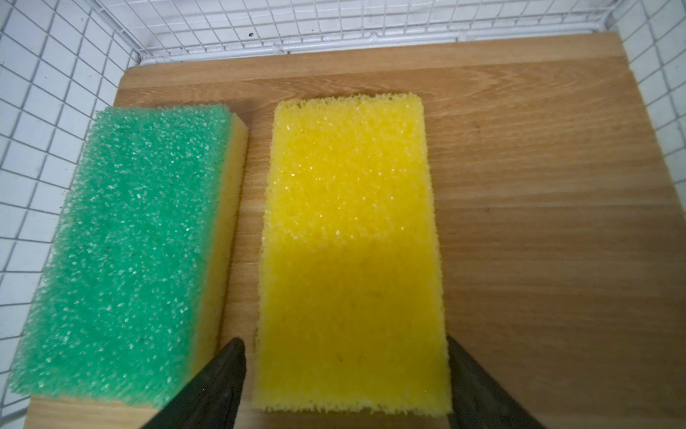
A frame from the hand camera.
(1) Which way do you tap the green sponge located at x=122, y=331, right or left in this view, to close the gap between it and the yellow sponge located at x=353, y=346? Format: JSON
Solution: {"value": "right"}
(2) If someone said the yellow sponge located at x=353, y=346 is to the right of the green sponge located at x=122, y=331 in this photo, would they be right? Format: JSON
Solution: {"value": "yes"}
